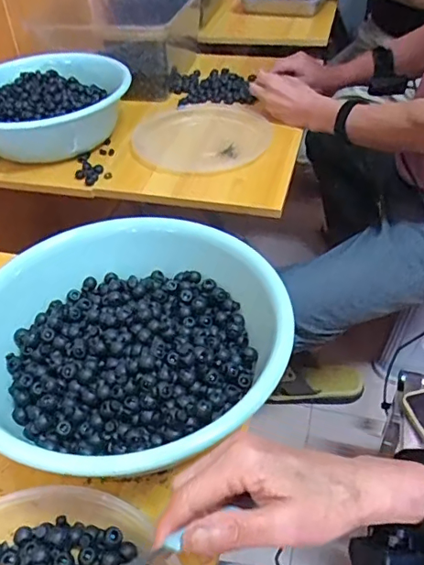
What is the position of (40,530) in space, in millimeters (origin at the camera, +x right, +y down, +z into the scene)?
(-137, 198, 403)

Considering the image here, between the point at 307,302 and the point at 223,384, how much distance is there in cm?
35.5

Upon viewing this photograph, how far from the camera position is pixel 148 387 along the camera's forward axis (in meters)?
0.455

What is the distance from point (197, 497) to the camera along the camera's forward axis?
0.288m

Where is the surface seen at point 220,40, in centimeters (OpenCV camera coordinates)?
(2.0, -59.6, 128.8)

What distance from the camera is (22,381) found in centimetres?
48.8

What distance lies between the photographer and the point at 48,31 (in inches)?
39.20

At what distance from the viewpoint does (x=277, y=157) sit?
2.842 feet

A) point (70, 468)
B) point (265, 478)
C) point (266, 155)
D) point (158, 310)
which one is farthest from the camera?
point (266, 155)

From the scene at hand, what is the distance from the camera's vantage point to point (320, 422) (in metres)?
1.060

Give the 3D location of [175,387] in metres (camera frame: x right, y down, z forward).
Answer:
(-0.033, 0.094, 0.460)

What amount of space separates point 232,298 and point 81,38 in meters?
0.791

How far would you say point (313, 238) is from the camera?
5.090 ft

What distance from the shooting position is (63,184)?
0.819m

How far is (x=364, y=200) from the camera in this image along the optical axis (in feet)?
4.433

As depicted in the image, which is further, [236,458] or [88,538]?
[88,538]

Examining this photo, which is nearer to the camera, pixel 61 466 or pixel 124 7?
pixel 61 466

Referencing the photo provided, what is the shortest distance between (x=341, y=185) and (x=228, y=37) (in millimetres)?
461

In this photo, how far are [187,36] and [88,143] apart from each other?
436 mm

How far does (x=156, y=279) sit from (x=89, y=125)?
1.306ft

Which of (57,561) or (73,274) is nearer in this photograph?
(57,561)

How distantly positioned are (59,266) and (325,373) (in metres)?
0.697

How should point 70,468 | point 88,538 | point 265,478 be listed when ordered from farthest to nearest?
point 88,538 > point 70,468 > point 265,478
